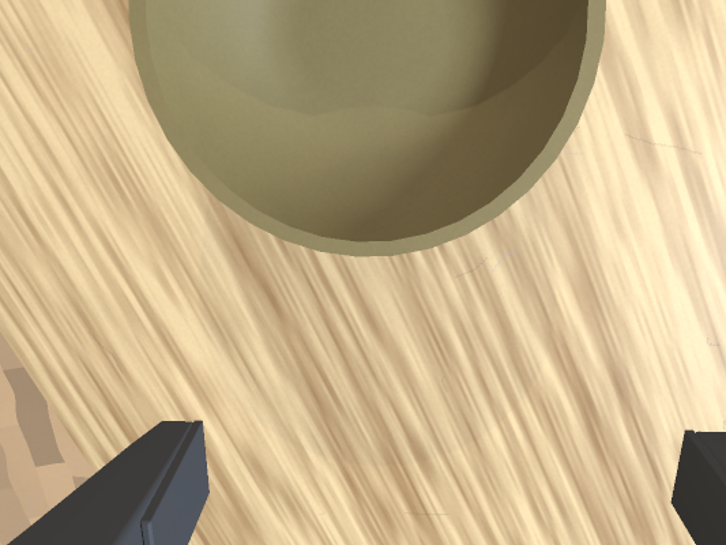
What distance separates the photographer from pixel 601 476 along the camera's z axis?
0.17 meters

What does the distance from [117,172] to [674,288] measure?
5.24 inches

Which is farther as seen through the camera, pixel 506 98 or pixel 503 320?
pixel 503 320

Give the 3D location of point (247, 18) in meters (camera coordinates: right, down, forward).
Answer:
(-0.024, -0.052, 0.131)

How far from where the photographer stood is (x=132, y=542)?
0.10 meters

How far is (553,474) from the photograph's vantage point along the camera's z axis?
168 millimetres

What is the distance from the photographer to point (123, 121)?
14.7cm

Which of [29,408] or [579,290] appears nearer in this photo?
[579,290]

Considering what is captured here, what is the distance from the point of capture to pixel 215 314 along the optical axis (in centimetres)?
16.0

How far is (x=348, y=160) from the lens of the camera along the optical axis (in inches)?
5.44

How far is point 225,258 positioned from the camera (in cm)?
15.5

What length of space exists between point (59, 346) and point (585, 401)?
0.440ft

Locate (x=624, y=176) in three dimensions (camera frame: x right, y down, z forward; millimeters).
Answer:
(59, -22, 142)

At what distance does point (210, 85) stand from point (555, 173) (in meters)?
0.08

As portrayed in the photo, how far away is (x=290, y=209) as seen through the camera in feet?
0.42

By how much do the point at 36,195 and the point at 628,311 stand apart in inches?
5.64
